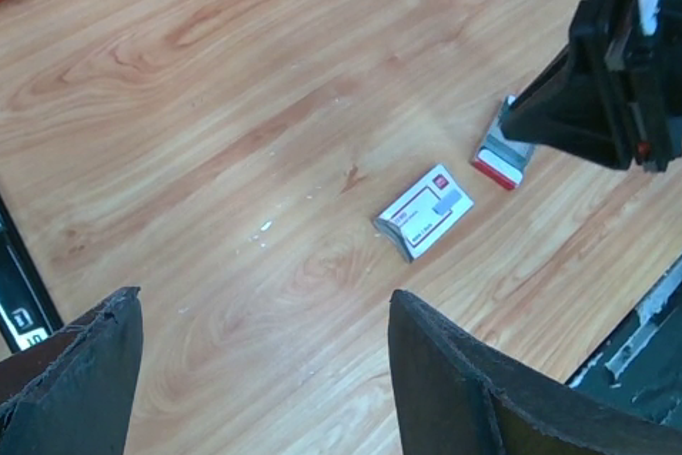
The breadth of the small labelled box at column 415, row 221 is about 1.5 in.
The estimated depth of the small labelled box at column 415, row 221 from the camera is 16.8 in.
